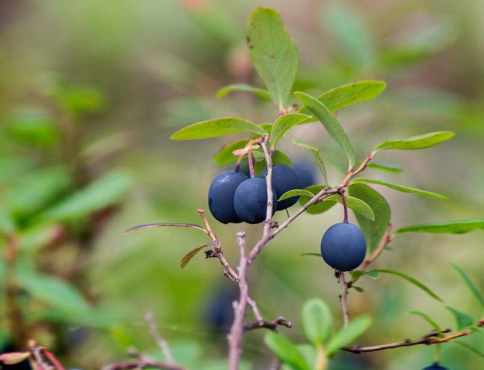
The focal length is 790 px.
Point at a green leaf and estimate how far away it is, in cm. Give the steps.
Pixel: (272, 53)
Opposite edges: (259, 7), (284, 106)
Span in pixels = sqrt((284 - 259)^2 + (106 - 7)^2) = 102 px
True span: about 2.1 cm
Distance = focal length * true span / span in pixels = 790 * 2.1 / 102 = 16.3 cm
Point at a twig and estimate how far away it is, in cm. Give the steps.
Pixel: (344, 300)
Opposite edges: (341, 271), (345, 326)
Span in pixels = sqrt((345 - 341)^2 + (326 - 271)^2) = 55 px
True span: about 1.0 cm
Distance = focal length * true span / span in pixels = 790 * 1.0 / 55 = 14.4 cm
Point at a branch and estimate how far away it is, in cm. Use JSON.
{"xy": [267, 324], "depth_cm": 13.2}
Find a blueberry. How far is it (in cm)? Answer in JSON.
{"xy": [224, 196], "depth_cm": 14.8}
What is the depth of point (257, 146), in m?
0.14
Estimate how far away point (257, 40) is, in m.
0.16
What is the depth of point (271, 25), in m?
0.15
